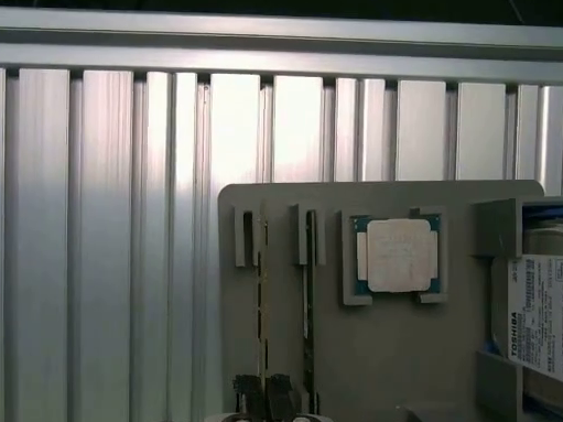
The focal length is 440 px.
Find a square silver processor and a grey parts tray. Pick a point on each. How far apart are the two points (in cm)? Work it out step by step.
Square silver processor: pixel (402, 256), depth ≈ 25.4 cm
Grey parts tray: pixel (388, 361), depth ≈ 26.9 cm
Difference across the image ≈ 6.6 cm
Depth difference = 26.9 − 25.4 = 1.5 cm
Total distance = √(difference across the image² + depth difference²) = √(6.6² + 1.5²) = 6.8 cm
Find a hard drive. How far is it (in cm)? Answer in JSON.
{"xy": [549, 322], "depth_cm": 21.6}
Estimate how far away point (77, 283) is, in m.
0.270
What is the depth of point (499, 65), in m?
0.275
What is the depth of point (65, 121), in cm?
26.8
